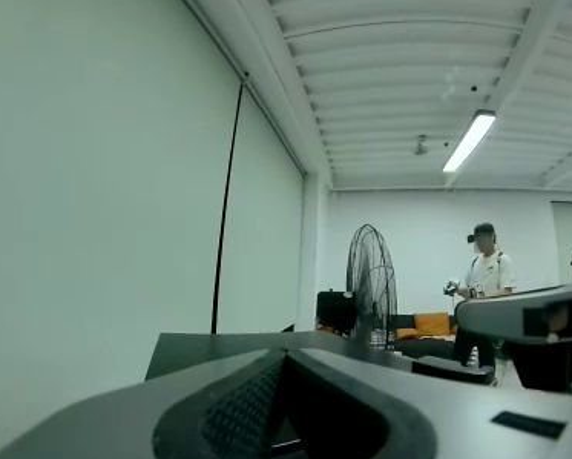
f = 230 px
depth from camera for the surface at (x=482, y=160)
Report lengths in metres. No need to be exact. I'd estimate 2.82 m.
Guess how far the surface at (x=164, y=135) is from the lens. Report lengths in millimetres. It's roughly 903 mm from the lens.
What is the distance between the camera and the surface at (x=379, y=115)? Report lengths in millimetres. 2334 mm from the camera.
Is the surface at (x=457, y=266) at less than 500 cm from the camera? Yes.
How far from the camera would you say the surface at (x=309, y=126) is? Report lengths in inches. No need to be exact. 95 in.
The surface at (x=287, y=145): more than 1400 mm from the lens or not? Yes.
